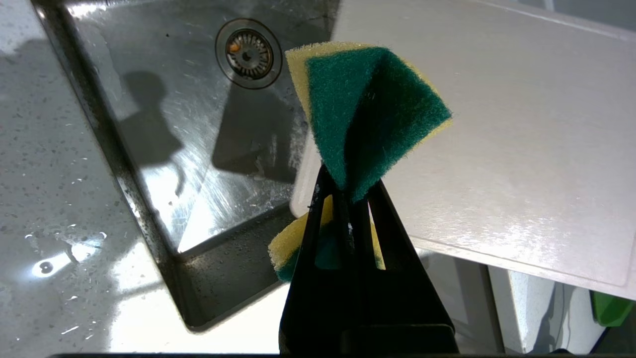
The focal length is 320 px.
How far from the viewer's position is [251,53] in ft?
1.796

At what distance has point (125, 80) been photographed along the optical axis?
456 mm

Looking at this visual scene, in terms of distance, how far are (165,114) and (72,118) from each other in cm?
23.9

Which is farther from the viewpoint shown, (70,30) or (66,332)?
(70,30)

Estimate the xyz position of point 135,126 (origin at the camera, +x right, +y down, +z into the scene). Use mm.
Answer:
(-262, -82, 462)

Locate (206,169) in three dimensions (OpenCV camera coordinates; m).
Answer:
(-0.176, -0.022, 0.511)

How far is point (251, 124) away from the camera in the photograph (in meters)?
0.548

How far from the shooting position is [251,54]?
1.796 ft

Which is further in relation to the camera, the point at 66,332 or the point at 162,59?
the point at 162,59

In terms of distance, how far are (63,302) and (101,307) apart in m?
0.026

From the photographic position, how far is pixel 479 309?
0.674 meters

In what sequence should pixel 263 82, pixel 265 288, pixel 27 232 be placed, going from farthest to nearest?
pixel 263 82, pixel 265 288, pixel 27 232

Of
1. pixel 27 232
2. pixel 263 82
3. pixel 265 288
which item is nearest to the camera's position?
pixel 27 232

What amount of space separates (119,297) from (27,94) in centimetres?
17.2

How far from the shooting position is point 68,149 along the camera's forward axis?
25.1 centimetres

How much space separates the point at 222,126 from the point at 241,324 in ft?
1.048

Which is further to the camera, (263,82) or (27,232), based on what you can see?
(263,82)

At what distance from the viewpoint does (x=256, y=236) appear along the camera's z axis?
1.634 feet

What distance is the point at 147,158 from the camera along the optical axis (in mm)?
470

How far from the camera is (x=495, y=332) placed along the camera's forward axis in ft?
2.166

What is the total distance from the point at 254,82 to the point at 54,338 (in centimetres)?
43.0

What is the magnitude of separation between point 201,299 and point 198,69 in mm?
342

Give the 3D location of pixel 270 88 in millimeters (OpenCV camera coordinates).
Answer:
(-83, -165, 565)
